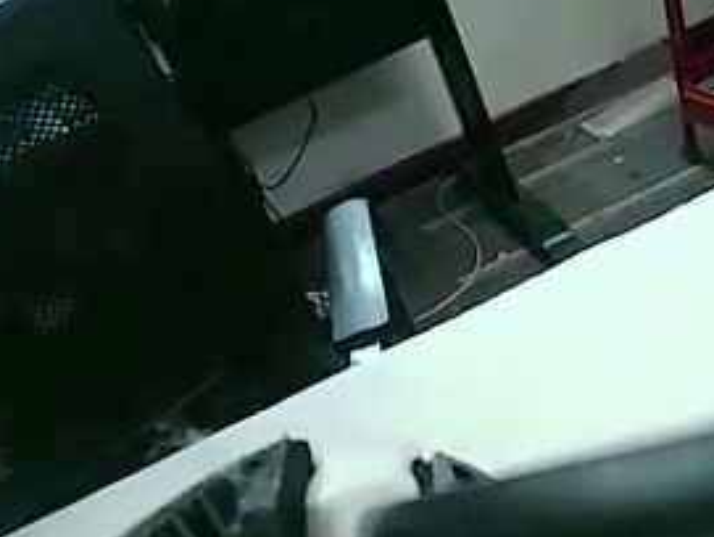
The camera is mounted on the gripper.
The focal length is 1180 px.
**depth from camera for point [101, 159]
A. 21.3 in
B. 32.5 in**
A

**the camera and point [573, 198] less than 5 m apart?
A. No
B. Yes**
B

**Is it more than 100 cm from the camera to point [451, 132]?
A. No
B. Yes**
B

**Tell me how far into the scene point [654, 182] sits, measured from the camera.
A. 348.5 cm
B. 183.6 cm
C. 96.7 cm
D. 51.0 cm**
B

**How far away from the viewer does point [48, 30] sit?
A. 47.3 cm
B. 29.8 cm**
A

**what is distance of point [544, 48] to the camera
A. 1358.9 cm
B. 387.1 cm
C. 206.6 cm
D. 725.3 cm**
C

